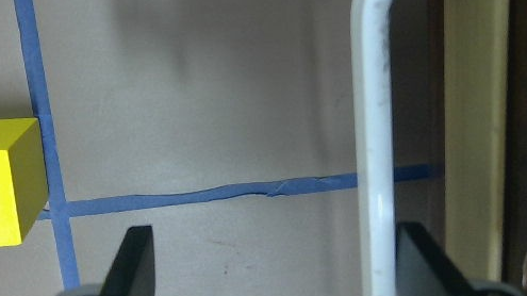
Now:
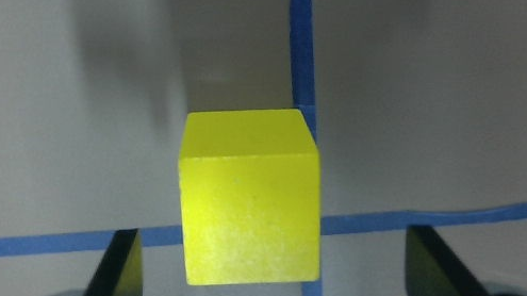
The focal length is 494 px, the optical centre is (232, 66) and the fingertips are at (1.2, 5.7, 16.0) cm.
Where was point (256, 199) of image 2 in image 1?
out of view
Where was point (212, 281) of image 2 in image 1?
out of view
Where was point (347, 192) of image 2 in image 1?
[84, 181]
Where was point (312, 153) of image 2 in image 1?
[3, 149]
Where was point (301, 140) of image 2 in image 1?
[8, 139]
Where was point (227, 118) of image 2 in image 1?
out of view
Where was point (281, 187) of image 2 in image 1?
out of view
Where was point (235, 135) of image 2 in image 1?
out of view
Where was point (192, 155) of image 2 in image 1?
out of view
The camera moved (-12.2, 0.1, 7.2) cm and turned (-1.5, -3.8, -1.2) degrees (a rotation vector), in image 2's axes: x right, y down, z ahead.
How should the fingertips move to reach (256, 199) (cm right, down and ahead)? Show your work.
Match in image 1: out of view, so can't triangulate
Depth ≈ 17.5 cm
Right of the camera = (x - centre x) · depth / focal length = (256 - 232) · 17.5 / 494 = 0.9 cm
Down from the camera = (y - centre y) · depth / focal length = (199 - 66) · 17.5 / 494 = 4.7 cm
From the fingertips = (right, down, depth) - fingertips = (0.9, 4.7, 17.5) - (1.2, 5.7, 16.0) = (-0.3, -1.0, 1.5) cm
Would closing now pinch that exact spot? no
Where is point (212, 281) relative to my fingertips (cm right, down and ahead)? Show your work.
Match in image 1: out of view, so can't triangulate
Depth ≈ 18.2 cm
Right of the camera = (x - centre x) · depth / focal length = (212 - 232) · 18.2 / 494 = -0.7 cm
Down from the camera = (y - centre y) · depth / focal length = (281 - 66) · 18.2 / 494 = 7.9 cm
From the fingertips = (right, down, depth) - fingertips = (-0.7, 7.9, 18.2) - (1.2, 5.7, 16.0) = (-1.9, 2.2, 2.2) cm
Would closing now pinch that exact spot? no
